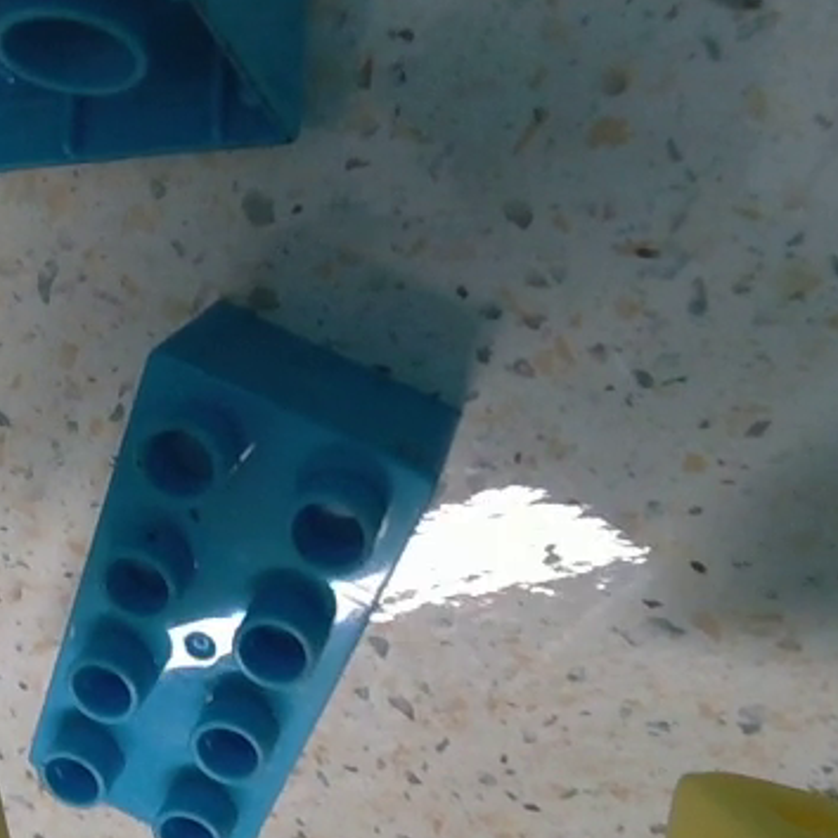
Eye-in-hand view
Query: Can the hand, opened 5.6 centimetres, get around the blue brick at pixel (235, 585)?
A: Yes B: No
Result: A: Yes
